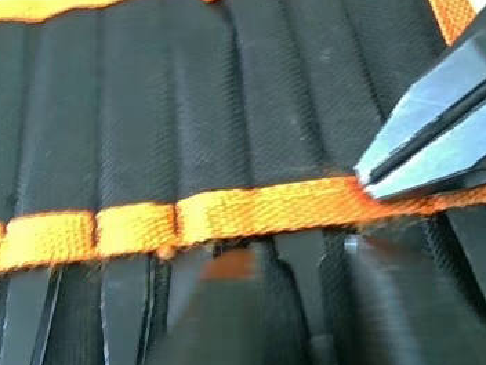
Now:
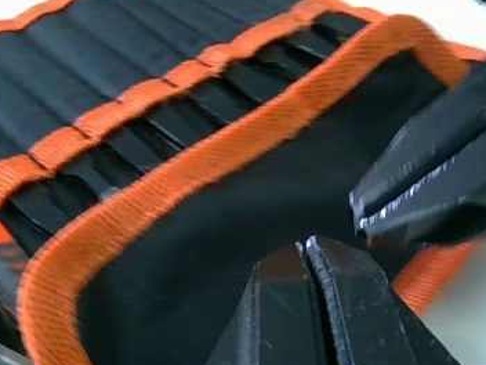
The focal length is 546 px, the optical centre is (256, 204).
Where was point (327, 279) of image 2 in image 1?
on the gripper
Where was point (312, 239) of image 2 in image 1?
on the gripper
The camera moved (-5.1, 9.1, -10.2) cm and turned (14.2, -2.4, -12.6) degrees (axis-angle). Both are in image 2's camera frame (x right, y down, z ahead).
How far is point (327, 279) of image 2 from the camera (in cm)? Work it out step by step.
In image 1: it moves with the camera, so can't triangulate
Depth ≈ 7.6 cm
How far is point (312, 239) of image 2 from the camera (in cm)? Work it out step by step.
In image 1: it moves with the camera, so can't triangulate
Depth ≈ 9.3 cm
